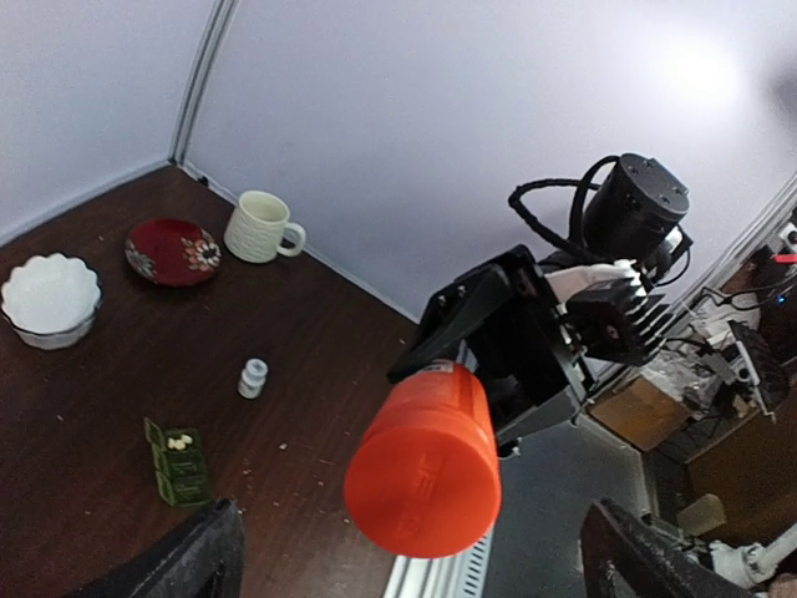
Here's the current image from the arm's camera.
Is the open green pill box at 176,460 too far for the gripper's fingertips, given they can travel 1000 millimetres at most?
no

If a person carried the open green pill box at 176,460 to the orange bottle at 424,470, would they be moving it farther from the camera or closer to the camera?
closer

The open green pill box at 176,460 stays where it is. Does the orange bottle at 424,470 need to be moved left or right to reach it?
left

